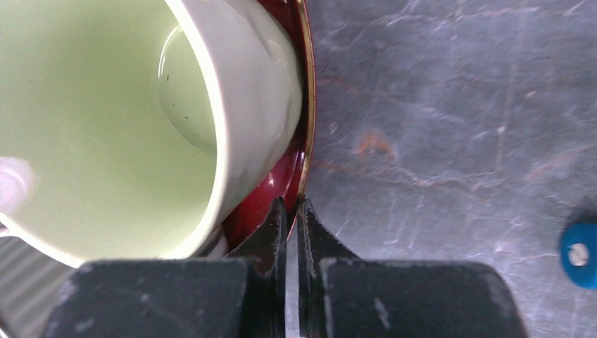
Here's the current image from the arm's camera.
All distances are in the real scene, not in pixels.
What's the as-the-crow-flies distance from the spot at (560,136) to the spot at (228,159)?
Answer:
about 13.6 cm
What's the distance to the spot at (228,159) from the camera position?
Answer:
about 8.3 cm
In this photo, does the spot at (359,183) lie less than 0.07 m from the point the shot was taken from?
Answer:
no
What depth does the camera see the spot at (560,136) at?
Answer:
about 12.6 cm
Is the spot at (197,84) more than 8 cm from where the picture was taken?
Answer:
yes
